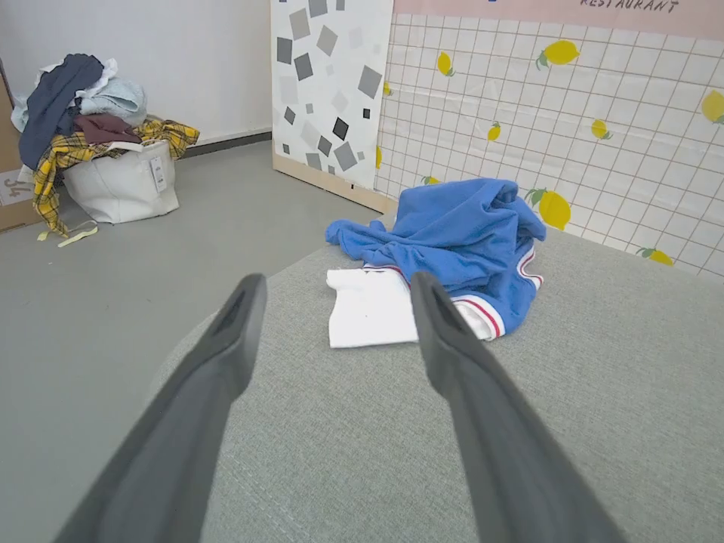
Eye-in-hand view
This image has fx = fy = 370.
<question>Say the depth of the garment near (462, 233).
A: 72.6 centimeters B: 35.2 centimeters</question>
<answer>B</answer>
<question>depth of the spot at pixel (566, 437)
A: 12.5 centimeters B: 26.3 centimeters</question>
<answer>B</answer>
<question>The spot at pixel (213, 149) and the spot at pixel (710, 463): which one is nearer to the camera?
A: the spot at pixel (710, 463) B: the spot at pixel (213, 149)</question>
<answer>A</answer>
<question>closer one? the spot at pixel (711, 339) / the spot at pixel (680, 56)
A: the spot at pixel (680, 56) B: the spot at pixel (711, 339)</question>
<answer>B</answer>
